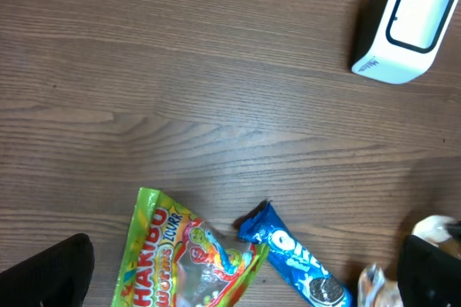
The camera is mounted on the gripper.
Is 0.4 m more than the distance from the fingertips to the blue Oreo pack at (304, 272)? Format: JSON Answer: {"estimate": true}
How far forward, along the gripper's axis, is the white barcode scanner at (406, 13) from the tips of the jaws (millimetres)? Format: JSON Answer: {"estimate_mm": 311}
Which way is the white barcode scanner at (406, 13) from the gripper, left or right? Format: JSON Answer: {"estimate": "right"}
